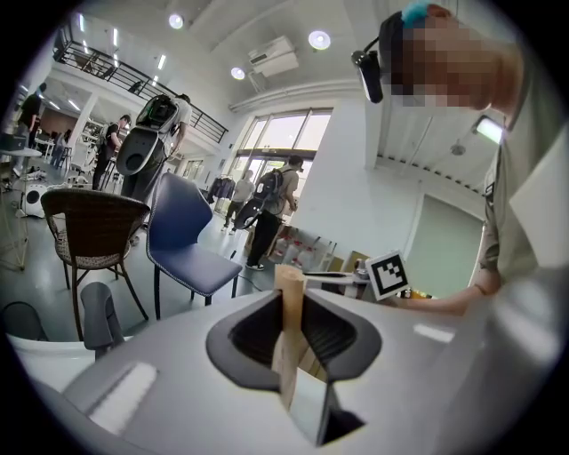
> The blue chair @ (187,240) is how far from the camera?
(A) 1.26 m (B) 0.70 m
B
> Roughly how far is the point at (333,168) from the blue chair @ (187,240) in the actual scene?
(A) 6.22 m (B) 2.84 m
B
> how far away is the point at (399,132) from the camera in this shot
(A) 1.41 m (B) 2.82 m (C) 5.62 m
A
> If I'm looking through this camera, how far away is the point at (333,168)?
(A) 4.20 m (B) 1.68 m (C) 2.65 m
C
> what depth is the point at (372,179) at
(A) 2.29 m (B) 1.16 m
A
